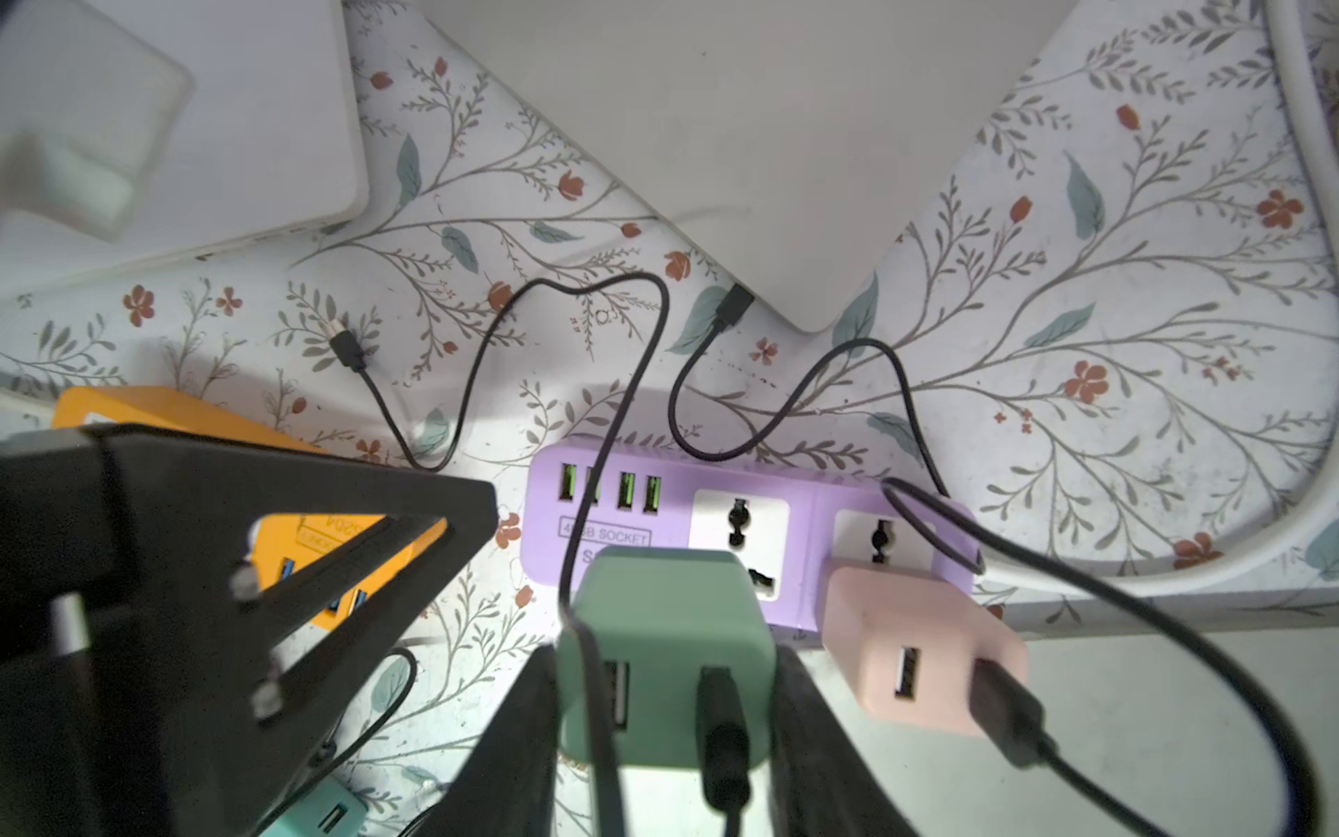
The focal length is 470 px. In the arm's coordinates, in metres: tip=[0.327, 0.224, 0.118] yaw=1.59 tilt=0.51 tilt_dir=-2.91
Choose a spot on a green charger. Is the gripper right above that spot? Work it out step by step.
Green charger: pixel (667, 623)
Where the gripper would land: (666, 677)
Error right in the picture ≈ 0.001 m
Error up in the picture ≈ 0.014 m
Picture right, in the arm's axes = (cos(yaw), sin(yaw)) = (cos(1.59), sin(1.59)) = (-0.019, 1.000)
Picture up, in the arm's axes = (-sin(yaw), cos(yaw)) = (-1.000, -0.019)
Move = error right × picture right + error up × picture up = 0.001 × (-0.019, 1.000) + 0.014 × (-1.000, -0.019) = (-0.014, 0.001) m
Goal = tip + move = (0.327, 0.224) + (-0.014, 0.001) = (0.313, 0.225) m
Length of the move = √((-0.014)² + 0.001²) = 0.014 m
Lined up (within 0.02 m)? 0.014 < 0.02, so yes
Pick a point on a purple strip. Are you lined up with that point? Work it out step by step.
Purple strip: pixel (810, 499)
Where the gripper would land: (666, 677)
Error right in the picture ≈ 0.042 m
Error up in the picture ≈ 0.024 m
Picture right, in the arm's axes = (cos(yaw), sin(yaw)) = (cos(1.59), sin(1.59)) = (-0.019, 1.000)
Picture up, in the arm's axes = (-sin(yaw), cos(yaw)) = (-1.000, -0.019)
Move = error right × picture right + error up × picture up = 0.042 × (-0.019, 1.000) + 0.024 × (-1.000, -0.019) = (-0.025, 0.042) m
Goal = tip + move = (0.327, 0.224) + (-0.025, 0.042) = (0.302, 0.266) m
Length of the move = √((-0.025)² + 0.042²) = 0.049 m
Lined up (within 0.02 m)? 0.049 ≥ 0.02, so no
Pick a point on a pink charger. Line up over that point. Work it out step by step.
Pink charger: pixel (921, 637)
Where the gripper would land: (666, 677)
Error right in the picture ≈ 0.062 m
Error up in the picture ≈ -0.001 m
Picture right, in the arm's axes = (cos(yaw), sin(yaw)) = (cos(1.59), sin(1.59)) = (-0.019, 1.000)
Picture up, in the arm's axes = (-sin(yaw), cos(yaw)) = (-1.000, -0.019)
Move = error right × picture right + error up × picture up = 0.062 × (-0.019, 1.000) + (-0.001) × (-1.000, -0.019) = (0.000, 0.062) m
Goal = tip + move = (0.327, 0.224) + (0.000, 0.062) = (0.327, 0.286) m
Length of the move = √(0.000² + 0.062²) = 0.062 m
Lined up already (within 0.02 m)? 0.062 ≥ 0.02, so no
